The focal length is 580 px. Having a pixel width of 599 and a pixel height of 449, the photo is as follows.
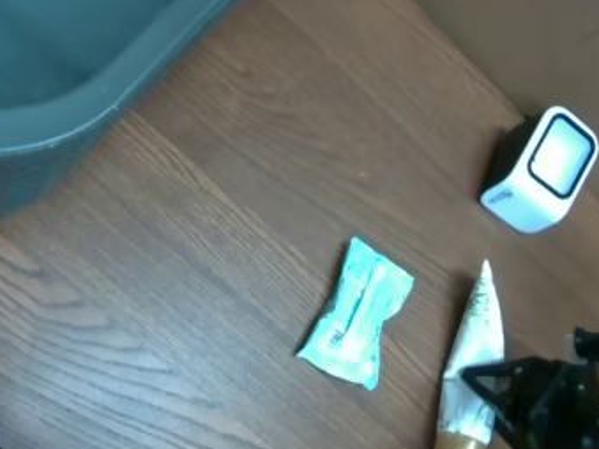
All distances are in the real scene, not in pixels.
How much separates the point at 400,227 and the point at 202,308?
0.792 ft

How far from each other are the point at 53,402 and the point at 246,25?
0.409 m

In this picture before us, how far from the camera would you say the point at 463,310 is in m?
0.638

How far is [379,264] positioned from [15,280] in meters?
0.339

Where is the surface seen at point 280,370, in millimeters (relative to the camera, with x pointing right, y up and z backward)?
(-18, -135, -525)

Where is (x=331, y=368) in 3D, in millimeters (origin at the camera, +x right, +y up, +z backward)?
(30, -137, -541)

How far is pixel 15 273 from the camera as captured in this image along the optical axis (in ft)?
1.476

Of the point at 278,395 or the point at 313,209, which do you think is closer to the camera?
the point at 278,395

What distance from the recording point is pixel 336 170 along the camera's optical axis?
611 millimetres

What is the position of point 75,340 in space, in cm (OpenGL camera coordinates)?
(-18.1, -9.3, -45.6)

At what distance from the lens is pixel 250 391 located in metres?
0.508

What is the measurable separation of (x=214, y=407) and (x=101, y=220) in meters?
0.189

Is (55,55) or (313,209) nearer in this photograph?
(55,55)

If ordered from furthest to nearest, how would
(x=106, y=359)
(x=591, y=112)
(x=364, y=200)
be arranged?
(x=591, y=112), (x=364, y=200), (x=106, y=359)

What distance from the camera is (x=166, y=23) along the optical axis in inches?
13.51

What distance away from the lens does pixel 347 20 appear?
67.2cm

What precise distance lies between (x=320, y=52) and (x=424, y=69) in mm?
144

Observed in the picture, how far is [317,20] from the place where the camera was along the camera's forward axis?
65.4cm

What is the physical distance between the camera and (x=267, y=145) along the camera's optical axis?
582mm

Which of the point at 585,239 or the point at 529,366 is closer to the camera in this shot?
the point at 529,366

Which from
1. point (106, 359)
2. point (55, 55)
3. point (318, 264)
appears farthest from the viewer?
point (318, 264)

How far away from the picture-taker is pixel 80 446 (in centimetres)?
43.8

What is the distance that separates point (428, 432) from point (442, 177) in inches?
11.29
